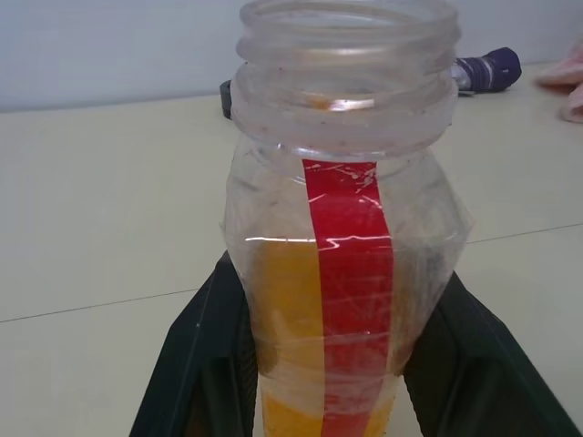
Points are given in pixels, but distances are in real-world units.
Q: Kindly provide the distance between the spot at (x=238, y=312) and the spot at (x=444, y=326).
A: 36 mm
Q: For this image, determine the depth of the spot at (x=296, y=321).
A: 62 mm
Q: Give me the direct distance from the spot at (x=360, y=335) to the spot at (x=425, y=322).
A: 13 mm
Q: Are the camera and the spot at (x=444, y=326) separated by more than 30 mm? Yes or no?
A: yes
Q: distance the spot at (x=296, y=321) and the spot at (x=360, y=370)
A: 16 mm
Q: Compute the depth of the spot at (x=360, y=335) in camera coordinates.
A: 62 mm
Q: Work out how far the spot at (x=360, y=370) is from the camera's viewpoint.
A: 67 mm
